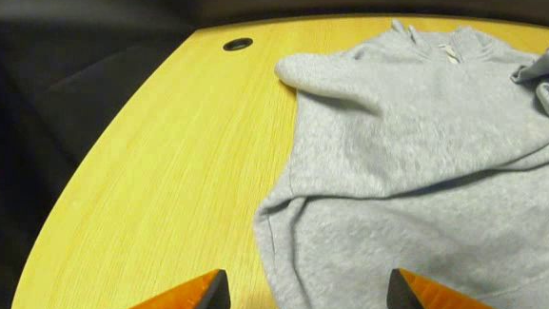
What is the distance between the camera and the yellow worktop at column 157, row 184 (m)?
0.280
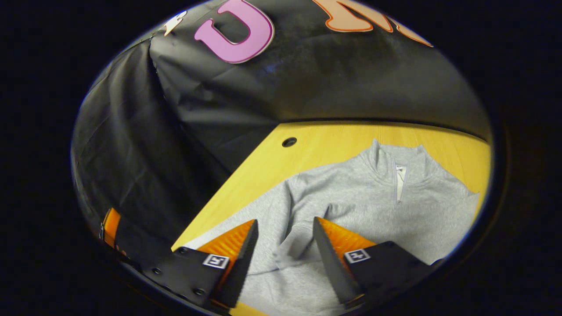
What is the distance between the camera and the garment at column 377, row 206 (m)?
0.191
